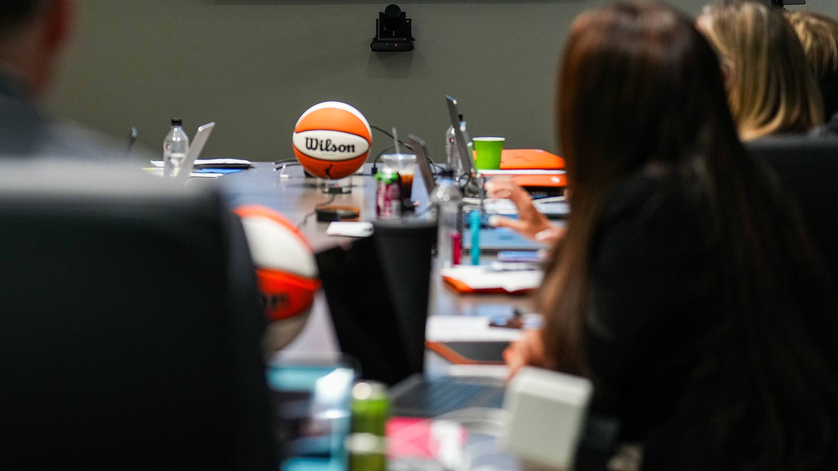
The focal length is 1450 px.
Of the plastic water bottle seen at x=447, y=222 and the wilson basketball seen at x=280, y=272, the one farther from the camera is the plastic water bottle.
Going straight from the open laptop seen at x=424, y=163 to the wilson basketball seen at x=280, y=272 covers 111 centimeters.
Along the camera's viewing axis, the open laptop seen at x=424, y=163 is 369 centimeters out.
